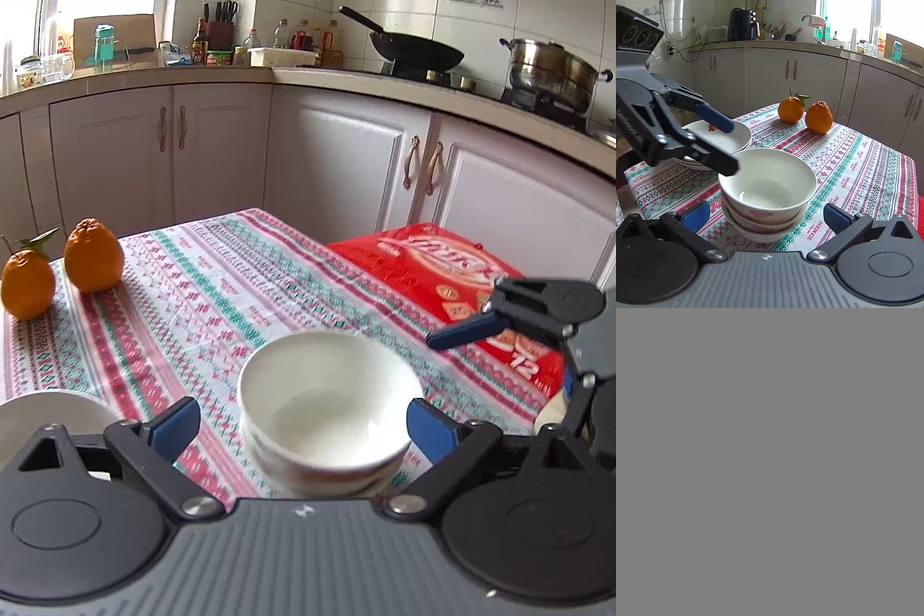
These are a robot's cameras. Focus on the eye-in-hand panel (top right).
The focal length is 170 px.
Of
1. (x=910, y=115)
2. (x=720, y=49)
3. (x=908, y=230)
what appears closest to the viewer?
(x=908, y=230)

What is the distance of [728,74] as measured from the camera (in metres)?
1.442

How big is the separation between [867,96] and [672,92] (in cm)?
104.1

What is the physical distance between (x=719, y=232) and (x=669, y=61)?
6.062ft

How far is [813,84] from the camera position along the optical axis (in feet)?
3.523

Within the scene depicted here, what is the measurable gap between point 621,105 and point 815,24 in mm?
1499

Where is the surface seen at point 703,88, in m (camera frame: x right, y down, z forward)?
(-0.711, -0.711, 1.721)

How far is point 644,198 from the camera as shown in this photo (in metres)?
0.250

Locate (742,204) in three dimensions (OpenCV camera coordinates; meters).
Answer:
(-0.025, 0.046, 0.157)

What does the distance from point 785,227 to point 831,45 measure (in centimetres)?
157.6

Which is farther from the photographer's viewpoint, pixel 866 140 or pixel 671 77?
pixel 671 77

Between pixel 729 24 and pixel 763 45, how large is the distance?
44.8 centimetres

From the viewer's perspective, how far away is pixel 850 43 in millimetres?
1112

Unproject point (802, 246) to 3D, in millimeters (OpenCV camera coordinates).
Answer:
(44, 126, 214)

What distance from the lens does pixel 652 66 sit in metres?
1.279

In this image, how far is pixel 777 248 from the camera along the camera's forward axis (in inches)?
8.29

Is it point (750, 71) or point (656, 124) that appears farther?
point (750, 71)

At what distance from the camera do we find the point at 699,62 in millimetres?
1579

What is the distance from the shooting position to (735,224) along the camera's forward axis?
17.9 cm

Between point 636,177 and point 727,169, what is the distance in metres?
0.285

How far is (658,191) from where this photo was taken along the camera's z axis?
271 mm

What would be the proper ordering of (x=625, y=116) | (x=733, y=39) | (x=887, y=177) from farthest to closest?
(x=733, y=39), (x=887, y=177), (x=625, y=116)
